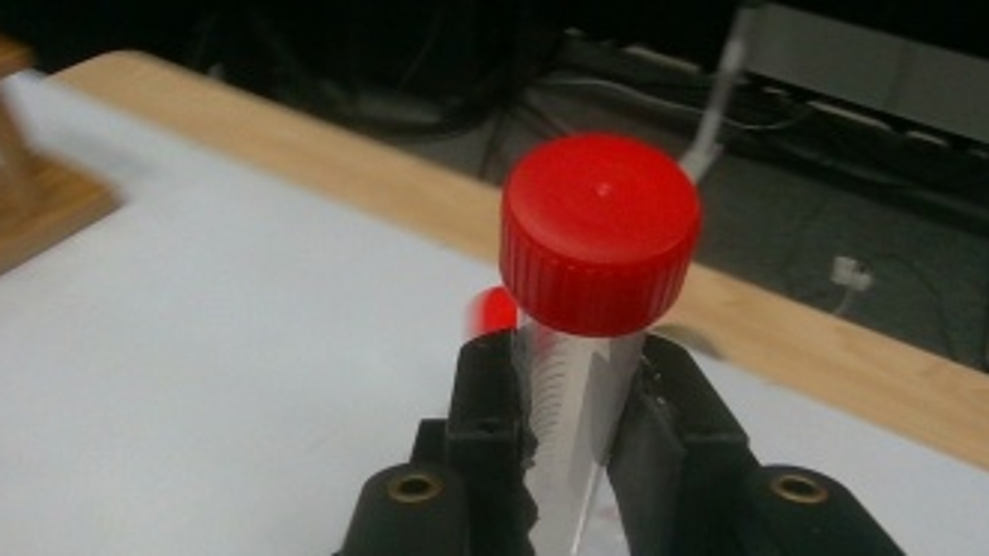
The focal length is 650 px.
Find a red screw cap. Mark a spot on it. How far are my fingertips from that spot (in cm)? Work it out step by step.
Where the fingertips would meet: at (555, 389), depth ≈ 11.2 cm
Red screw cap: at (599, 204), depth ≈ 5.7 cm
Forward = object depth - fingertip depth = 5.7 - 11.2 = -5.5 cm
Right of the fingertips ≈ 0.0 cm
Down from the fingertips ≈ -1.9 cm
Total distance = √(forward² + right² + down²) = √((-5.5)² + 0.0² + (-1.9)²) = 5.8 cm
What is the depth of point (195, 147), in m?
0.442
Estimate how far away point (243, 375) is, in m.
0.317
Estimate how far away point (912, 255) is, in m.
1.458
